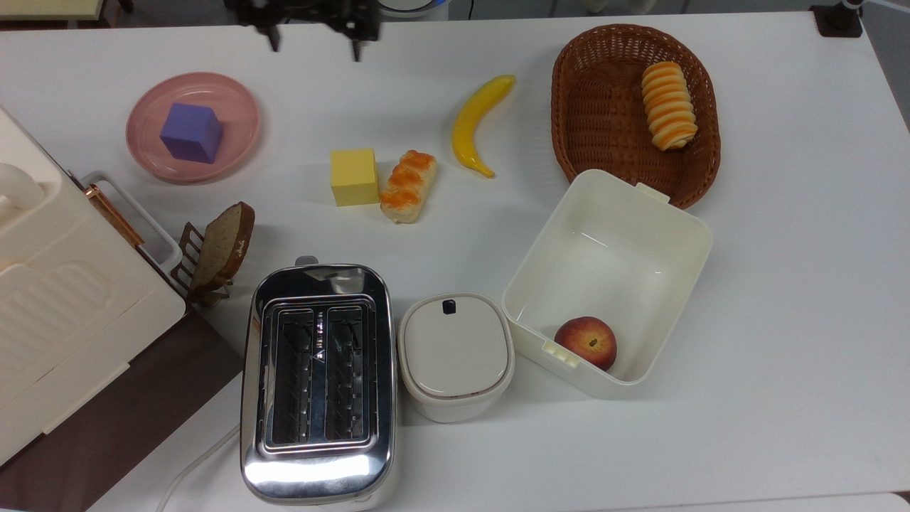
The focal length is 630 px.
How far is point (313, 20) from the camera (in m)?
0.652
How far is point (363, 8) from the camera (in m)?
0.621
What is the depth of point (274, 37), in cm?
69.4
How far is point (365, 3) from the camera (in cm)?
61.7
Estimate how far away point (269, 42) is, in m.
0.695
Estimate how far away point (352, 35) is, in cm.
66.7
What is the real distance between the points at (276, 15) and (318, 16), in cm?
4.6
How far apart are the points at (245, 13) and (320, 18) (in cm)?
8.3
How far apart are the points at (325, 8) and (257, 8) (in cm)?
9.0
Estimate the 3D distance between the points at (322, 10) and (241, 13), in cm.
9.1
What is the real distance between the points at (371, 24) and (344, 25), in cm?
2.9
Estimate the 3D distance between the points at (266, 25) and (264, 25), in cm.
0.3
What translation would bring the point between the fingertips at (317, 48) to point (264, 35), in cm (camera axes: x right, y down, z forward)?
-5.2, -0.6, -2.4
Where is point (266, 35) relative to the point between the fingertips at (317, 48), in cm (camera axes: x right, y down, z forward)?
-4.8, -0.3, -3.2
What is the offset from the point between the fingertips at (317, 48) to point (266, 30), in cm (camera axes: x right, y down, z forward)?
-4.6, -0.7, -3.8
